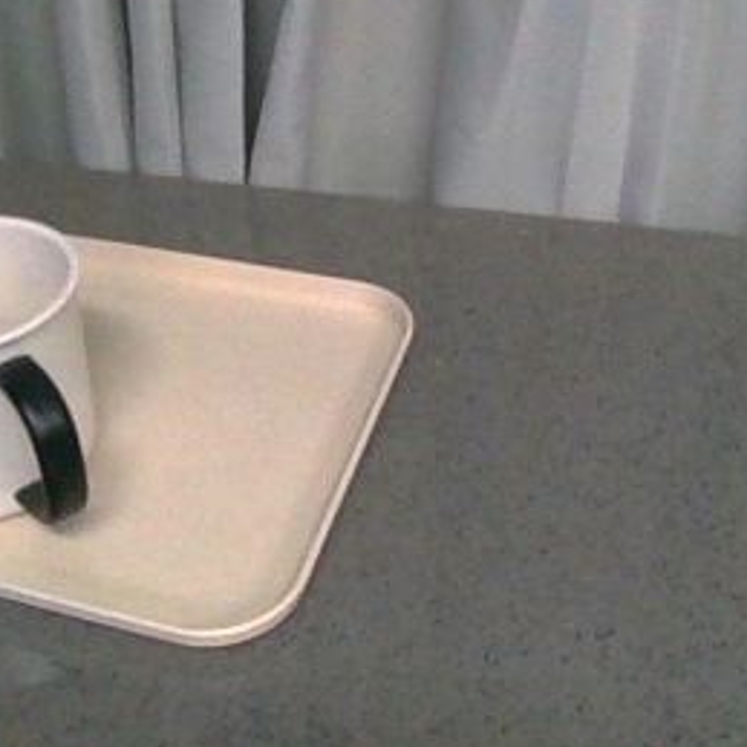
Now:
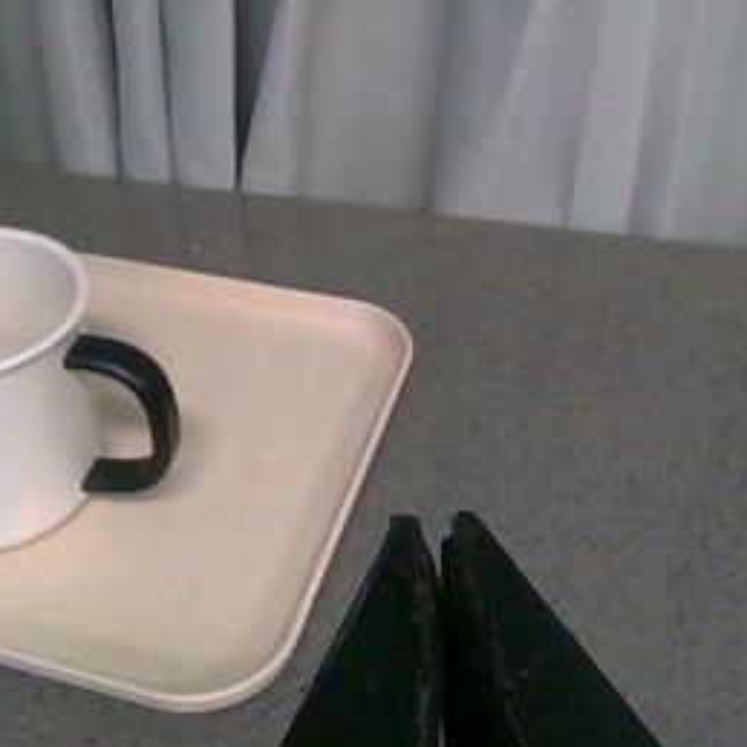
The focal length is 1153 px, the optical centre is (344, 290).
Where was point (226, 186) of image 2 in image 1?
[235, 179]
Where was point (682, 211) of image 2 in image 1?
[668, 200]
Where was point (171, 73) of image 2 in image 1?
[183, 72]
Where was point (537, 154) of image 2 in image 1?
[531, 146]
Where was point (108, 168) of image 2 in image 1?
[123, 164]
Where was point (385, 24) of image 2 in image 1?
[386, 24]
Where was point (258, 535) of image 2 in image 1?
[268, 493]
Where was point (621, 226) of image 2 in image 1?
[612, 214]
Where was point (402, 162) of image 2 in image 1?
[403, 156]
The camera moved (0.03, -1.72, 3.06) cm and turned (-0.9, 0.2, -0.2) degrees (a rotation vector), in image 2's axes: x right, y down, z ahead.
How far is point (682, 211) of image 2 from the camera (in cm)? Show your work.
Same point in image 1: (668, 200)
Lens distortion: small
Without the rotation = (668, 200) rotated by (0.9, -0.2, 0.2) degrees = (664, 183)
Disparity in y = 183 - 211 = -28 px
Pixels from centre = 183 - 290 = -107 px
Depth = (focal length · move down - pixels from centre · move ahead) / disparity = (1153 · (-1.72) - (-107) · 3.06) / (-28) = (-1983.16 - (-327.42)) / (-28) = -1655.74 / (-28) = 59.1 cm
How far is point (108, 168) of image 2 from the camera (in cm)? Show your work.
Same point in image 1: (123, 164)
Lens distortion: small
Without the rotation = (123, 164) rotated by (0.9, -0.2, 0.2) degrees = (119, 145)
Disparity in y = 145 - 168 = -23 px
Pixels from centre = 145 - 290 = -145 px
Depth = (focal length · move down - pixels from centre · move ahead) / disparity = (1153 · (-1.72) - (-145) · 3.06) / (-23) = (-1983.16 - (-443.7)) / (-23) = -1539.46 / (-23) = 66.9 cm
